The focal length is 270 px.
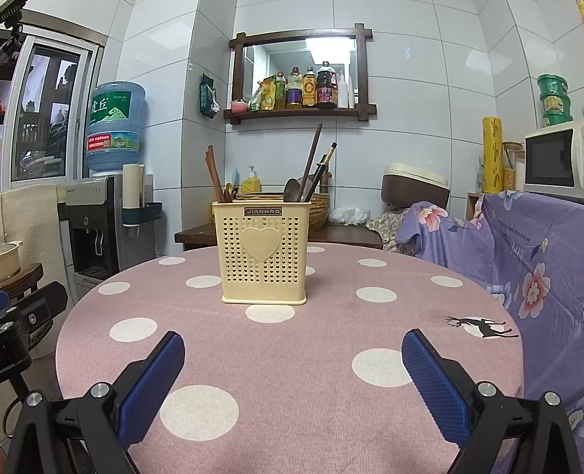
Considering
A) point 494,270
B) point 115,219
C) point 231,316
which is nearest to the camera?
point 231,316

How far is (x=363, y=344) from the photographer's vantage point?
0.29m

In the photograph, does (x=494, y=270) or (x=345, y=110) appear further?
(x=345, y=110)

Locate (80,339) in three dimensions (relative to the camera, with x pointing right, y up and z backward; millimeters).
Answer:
(-280, -130, -259)

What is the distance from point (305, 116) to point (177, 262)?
1.00m

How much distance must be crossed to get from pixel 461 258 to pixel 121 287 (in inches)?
36.37

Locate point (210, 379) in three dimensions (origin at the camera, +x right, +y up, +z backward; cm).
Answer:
(-8.0, -13.7, -23.1)

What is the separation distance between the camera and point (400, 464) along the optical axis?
0.13 metres

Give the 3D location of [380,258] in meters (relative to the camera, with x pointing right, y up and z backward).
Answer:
(0.226, -0.054, -0.669)

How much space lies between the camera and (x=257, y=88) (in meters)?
1.34

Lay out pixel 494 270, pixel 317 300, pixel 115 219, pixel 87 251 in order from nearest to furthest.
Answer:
pixel 317 300
pixel 494 270
pixel 115 219
pixel 87 251

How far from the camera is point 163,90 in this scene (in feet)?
3.27

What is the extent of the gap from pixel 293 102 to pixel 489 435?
134.5 centimetres

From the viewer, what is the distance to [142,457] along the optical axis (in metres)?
0.12

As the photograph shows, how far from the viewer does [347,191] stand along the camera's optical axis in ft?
4.28

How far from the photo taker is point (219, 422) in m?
0.17

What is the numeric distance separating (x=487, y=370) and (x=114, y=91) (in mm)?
1323

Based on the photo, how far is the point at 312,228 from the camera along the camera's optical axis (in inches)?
41.33

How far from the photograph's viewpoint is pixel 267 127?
1.33 metres

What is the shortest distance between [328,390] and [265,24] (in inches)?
67.20

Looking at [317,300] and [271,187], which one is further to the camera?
[271,187]

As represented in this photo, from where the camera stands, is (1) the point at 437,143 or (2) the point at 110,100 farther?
(1) the point at 437,143

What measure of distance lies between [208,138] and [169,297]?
1.01m
